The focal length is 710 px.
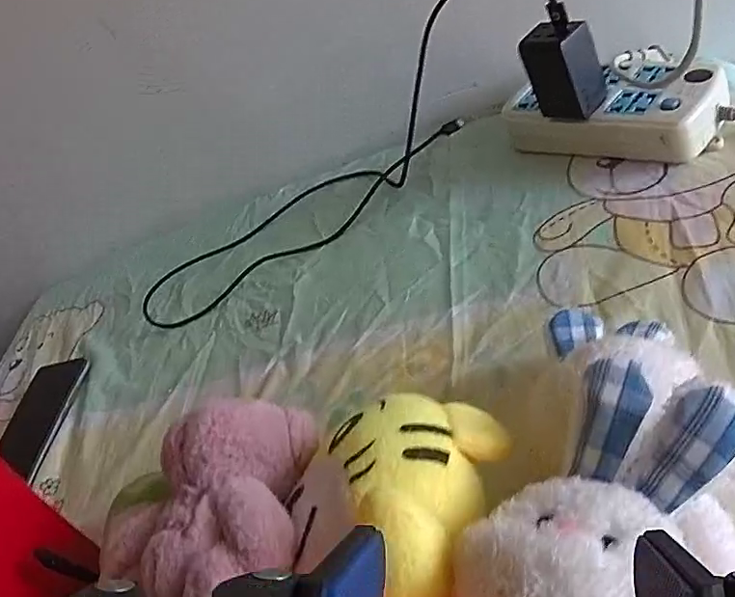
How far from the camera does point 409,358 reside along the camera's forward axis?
0.427 m

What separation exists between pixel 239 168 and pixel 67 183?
7.81 inches

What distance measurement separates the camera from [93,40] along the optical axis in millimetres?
609

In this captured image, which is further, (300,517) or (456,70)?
(456,70)

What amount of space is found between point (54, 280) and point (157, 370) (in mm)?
336

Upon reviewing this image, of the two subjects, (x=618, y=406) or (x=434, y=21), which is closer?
(x=618, y=406)

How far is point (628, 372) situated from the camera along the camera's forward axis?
242mm

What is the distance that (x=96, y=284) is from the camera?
2.384ft

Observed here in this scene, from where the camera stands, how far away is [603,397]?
24.1 cm

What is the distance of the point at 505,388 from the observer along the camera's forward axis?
0.374 m

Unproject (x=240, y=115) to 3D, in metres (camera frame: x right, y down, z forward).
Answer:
(-0.121, -0.169, 0.649)

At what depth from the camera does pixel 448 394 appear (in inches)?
15.36

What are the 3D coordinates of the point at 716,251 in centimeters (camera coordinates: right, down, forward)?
(19.8, -3.0, 37.9)

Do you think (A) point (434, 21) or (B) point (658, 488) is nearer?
(B) point (658, 488)

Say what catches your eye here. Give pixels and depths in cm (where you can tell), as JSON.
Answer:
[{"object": "phone", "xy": [40, 414], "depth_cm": 56.6}, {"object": "black cable", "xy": [315, 220]}, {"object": "power strip", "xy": [615, 114], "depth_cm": 47.2}, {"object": "pink bear", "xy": [220, 501], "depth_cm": 27.0}]

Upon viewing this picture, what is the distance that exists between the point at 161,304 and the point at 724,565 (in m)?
0.518

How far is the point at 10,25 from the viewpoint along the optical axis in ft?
1.970

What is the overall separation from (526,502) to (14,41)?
0.642 m
